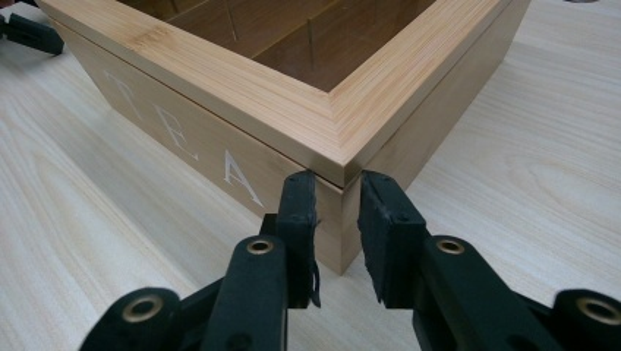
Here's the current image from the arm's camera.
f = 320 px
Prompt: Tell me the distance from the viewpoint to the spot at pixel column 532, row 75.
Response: In camera coordinates, the spot at pixel column 532, row 75 has a depth of 24.6 centimetres.

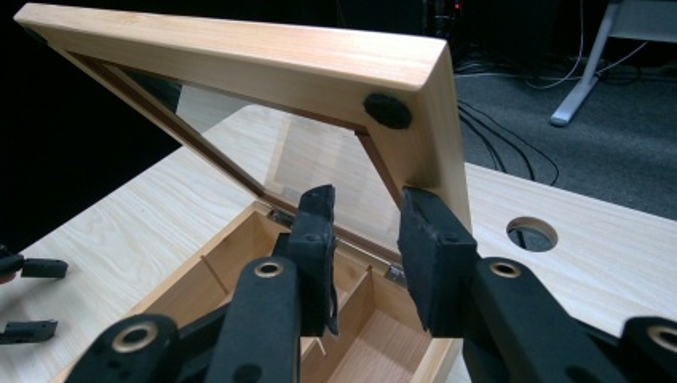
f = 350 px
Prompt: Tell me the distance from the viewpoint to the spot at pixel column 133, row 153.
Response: In camera coordinates, the spot at pixel column 133, row 153 has a depth of 102.6 centimetres.

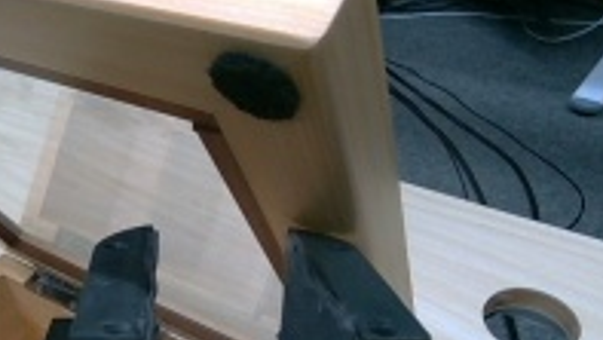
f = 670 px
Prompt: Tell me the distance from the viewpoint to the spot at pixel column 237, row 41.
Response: In camera coordinates, the spot at pixel column 237, row 41 has a depth of 7.1 centimetres.

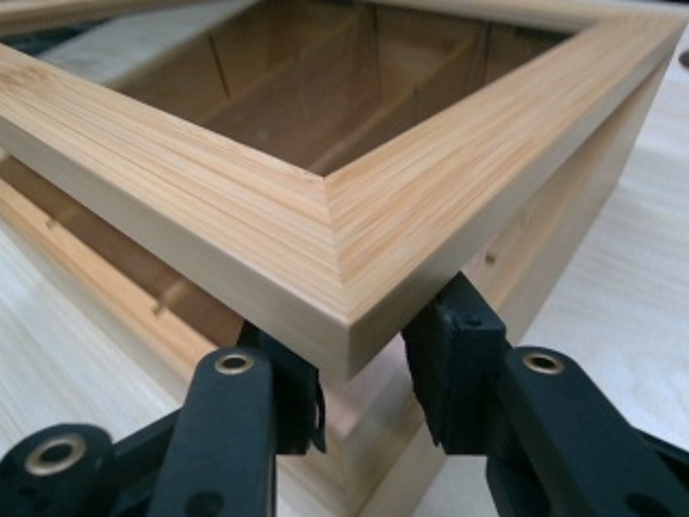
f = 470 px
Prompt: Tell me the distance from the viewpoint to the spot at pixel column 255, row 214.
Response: In camera coordinates, the spot at pixel column 255, row 214 has a depth of 7.9 centimetres.

